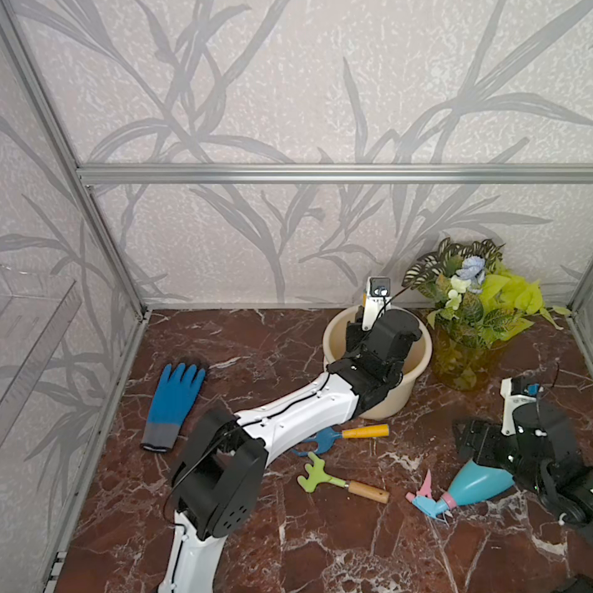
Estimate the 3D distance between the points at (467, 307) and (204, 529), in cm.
65.5
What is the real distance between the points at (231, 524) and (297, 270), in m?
0.775
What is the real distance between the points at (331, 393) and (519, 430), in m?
0.250
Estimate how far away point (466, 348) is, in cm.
103.9
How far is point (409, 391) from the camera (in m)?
0.991
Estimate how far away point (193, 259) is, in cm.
116.0
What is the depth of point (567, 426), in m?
0.568
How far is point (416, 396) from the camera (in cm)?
105.5
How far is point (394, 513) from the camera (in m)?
0.884
